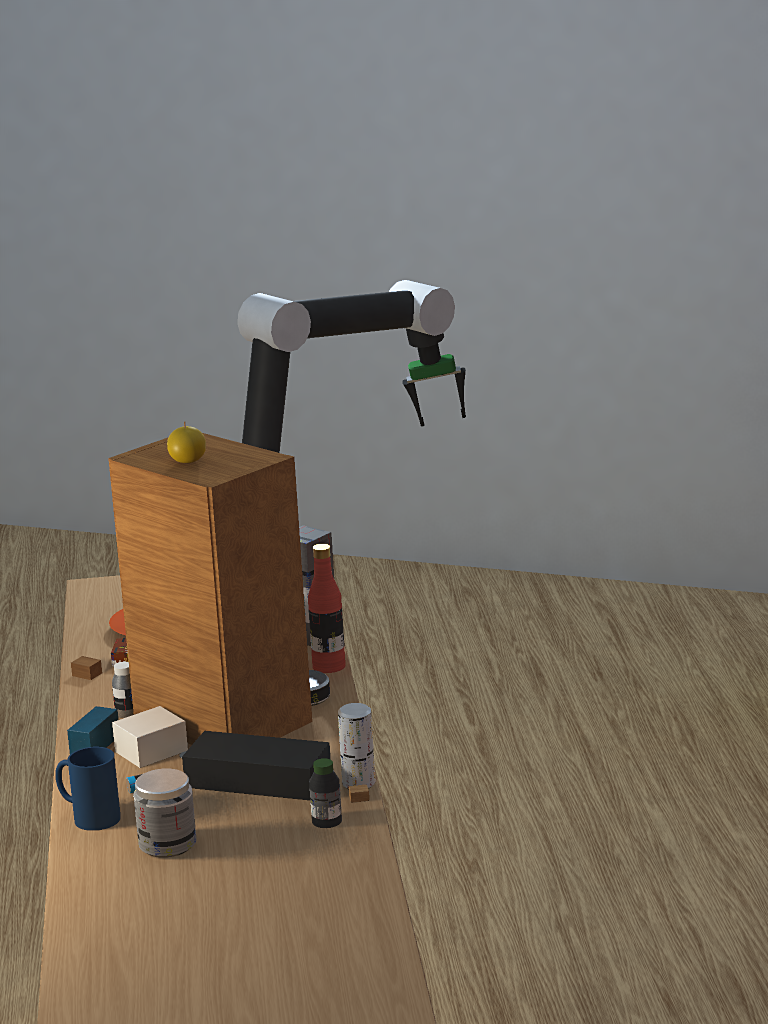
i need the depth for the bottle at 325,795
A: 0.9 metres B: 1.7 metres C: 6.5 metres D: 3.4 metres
D
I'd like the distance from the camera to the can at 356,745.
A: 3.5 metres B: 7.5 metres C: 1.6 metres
A
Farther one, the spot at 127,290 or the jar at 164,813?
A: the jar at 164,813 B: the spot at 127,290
B
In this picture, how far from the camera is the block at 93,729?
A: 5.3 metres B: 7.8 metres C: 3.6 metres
C
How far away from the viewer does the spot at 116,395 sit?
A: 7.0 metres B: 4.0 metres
A
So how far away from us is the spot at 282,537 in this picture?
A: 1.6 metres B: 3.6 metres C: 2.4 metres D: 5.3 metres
B
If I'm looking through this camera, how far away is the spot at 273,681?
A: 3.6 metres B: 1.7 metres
A
